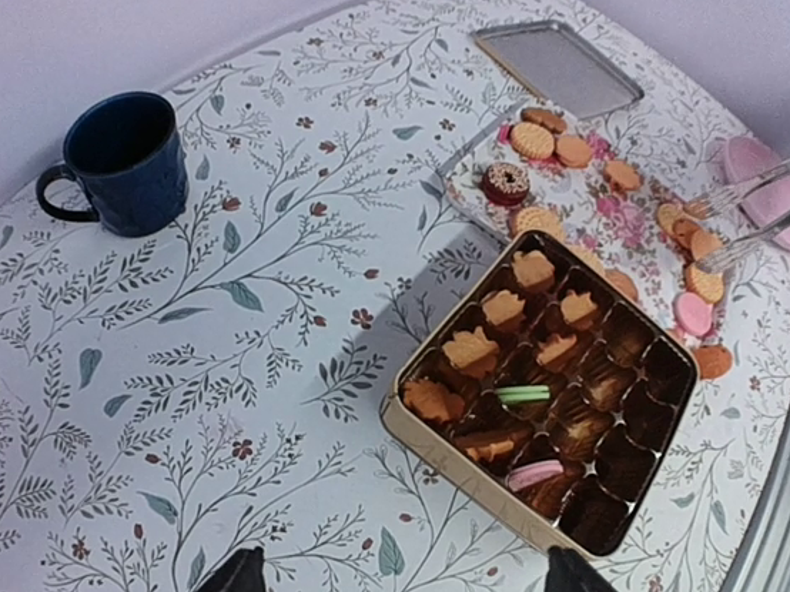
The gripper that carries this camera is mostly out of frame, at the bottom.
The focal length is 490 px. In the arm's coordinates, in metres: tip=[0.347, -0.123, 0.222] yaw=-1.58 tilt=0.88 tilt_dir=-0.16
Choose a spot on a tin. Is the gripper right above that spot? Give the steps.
Tin: at (467, 478)
Spot straight below the gripper: (344, 548)
Error right in the picture ≈ 0.071 m
Error up in the picture ≈ 0.044 m
Picture right, in the arm's axes = (cos(yaw), sin(yaw)) = (cos(-1.58), sin(-1.58)) = (-0.009, -1.000)
Picture up, in the arm's axes = (-sin(yaw), cos(yaw)) = (1.000, -0.009)
Move = error right * picture right + error up * picture up = 0.071 * (-0.009, -1.000) + 0.044 * (1.000, -0.009) = (0.043, -0.071) m
Target = tip + move = (0.347, -0.123) + (0.043, -0.071) = (0.390, -0.194) m
Length of the move = sqrt(0.043^2 + (-0.071)^2) = 0.083 m
Lined up (within 0.02 m)? 0.083 >= 0.02, so no
